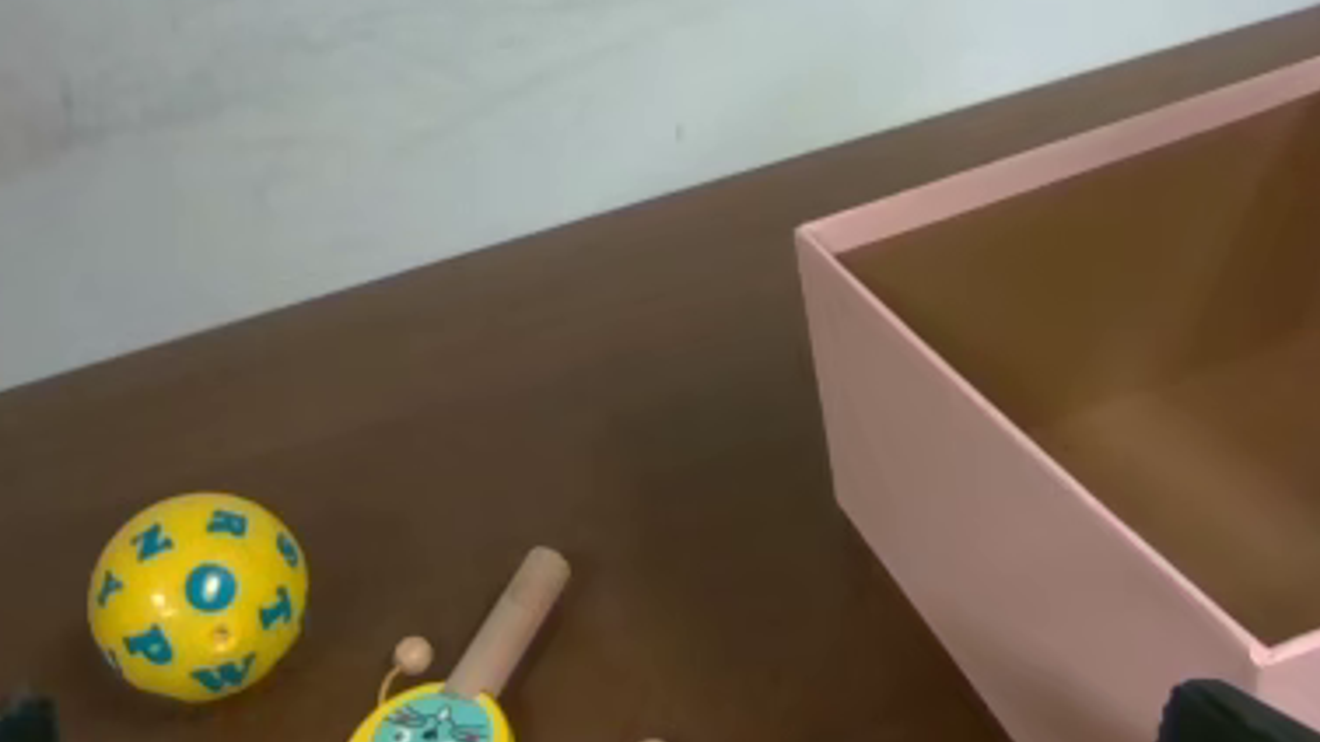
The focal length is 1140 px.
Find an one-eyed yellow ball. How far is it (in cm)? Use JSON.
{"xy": [204, 568], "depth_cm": 33.1}
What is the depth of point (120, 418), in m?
0.549
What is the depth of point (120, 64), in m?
0.548
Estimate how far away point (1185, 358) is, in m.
0.387
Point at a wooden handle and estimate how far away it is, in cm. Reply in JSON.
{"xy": [523, 607], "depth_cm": 35.0}
